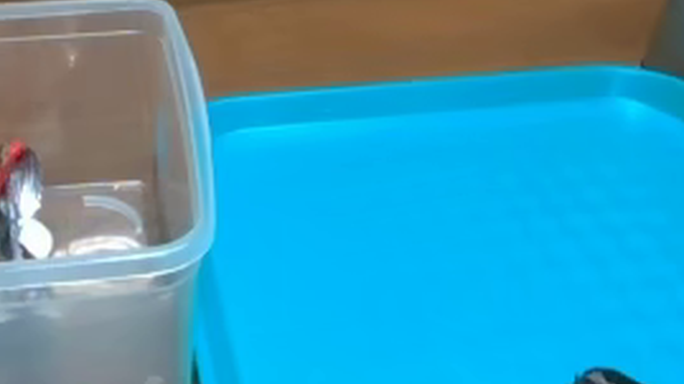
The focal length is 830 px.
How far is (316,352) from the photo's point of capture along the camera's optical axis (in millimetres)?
327

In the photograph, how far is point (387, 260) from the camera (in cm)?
37.7

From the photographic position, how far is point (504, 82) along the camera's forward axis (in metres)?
0.495

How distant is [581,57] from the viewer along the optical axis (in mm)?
562

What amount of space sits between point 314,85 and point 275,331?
211 mm

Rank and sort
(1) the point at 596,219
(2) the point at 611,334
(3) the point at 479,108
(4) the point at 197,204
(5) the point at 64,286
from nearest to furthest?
1. (5) the point at 64,286
2. (4) the point at 197,204
3. (2) the point at 611,334
4. (1) the point at 596,219
5. (3) the point at 479,108

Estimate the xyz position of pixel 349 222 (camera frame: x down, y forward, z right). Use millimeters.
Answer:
(14, 396, 2)

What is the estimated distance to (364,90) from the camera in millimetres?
475

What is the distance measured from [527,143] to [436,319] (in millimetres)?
151

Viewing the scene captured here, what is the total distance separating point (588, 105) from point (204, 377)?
0.981ft

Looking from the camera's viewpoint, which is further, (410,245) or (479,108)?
(479,108)

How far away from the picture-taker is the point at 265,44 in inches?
21.67

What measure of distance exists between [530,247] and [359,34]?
231mm

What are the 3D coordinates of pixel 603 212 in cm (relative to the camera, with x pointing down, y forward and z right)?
(0.8, 42.1, 11.9)

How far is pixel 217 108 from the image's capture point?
44.7cm

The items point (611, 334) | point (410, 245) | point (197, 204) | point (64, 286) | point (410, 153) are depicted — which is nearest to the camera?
point (64, 286)

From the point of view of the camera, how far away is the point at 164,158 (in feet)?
1.132

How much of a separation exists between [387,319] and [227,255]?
0.241ft

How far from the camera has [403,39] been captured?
0.567 m

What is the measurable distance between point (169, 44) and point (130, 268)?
0.453ft

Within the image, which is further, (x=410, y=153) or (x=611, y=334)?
(x=410, y=153)

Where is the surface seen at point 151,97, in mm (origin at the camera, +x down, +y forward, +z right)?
(-44, 383, -91)
